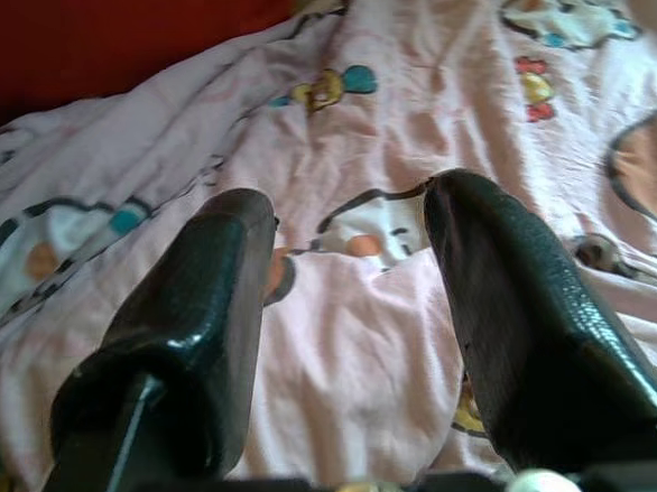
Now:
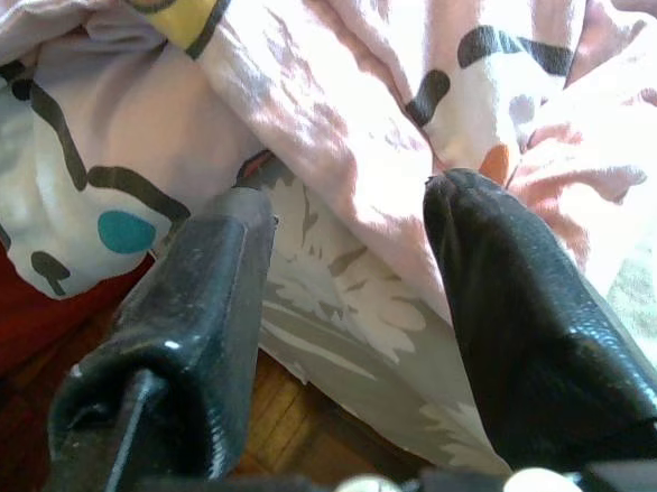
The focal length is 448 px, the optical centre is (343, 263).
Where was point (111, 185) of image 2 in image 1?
out of view
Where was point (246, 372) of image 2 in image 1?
on the gripper
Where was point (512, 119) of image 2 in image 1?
out of view
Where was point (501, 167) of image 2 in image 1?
out of view
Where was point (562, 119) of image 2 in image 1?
out of view
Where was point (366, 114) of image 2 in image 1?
out of view
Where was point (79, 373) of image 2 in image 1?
on the gripper
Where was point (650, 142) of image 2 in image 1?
out of view
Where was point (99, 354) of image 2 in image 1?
on the gripper
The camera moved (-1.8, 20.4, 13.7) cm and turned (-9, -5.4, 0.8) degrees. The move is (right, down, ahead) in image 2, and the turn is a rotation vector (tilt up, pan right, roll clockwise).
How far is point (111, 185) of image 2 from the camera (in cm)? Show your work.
In image 1: out of view, so can't triangulate
Depth ≈ 20.0 cm
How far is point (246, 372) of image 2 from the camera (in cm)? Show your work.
In image 1: it moves with the camera, so can't triangulate
Depth ≈ 6.8 cm
